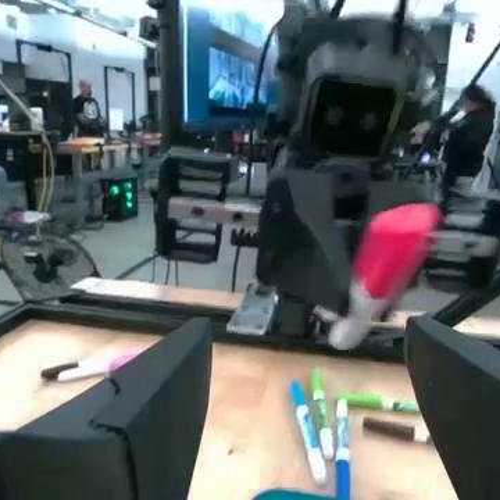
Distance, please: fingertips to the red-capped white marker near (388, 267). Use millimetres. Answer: About 40 mm
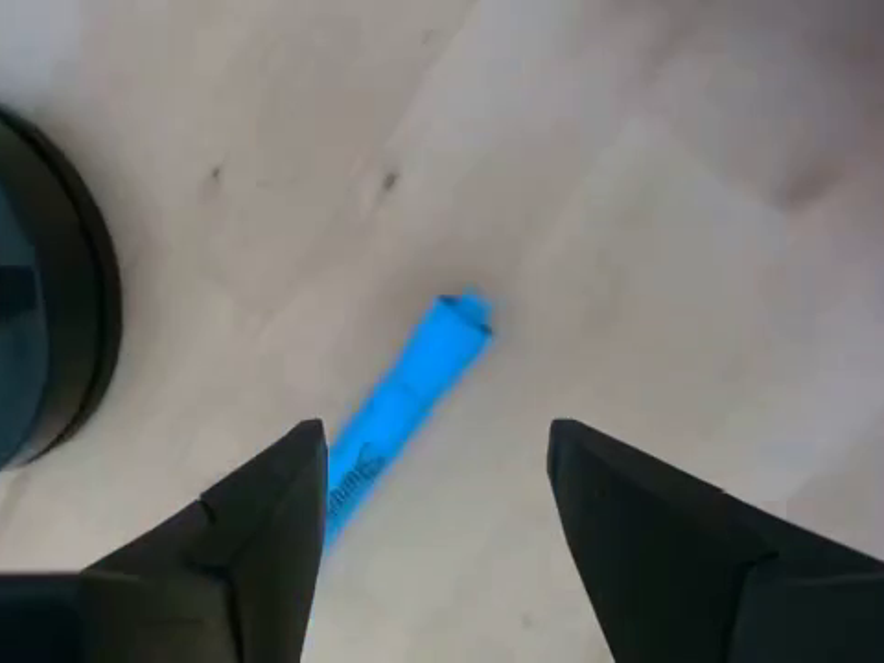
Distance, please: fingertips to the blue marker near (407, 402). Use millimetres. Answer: About 50 mm
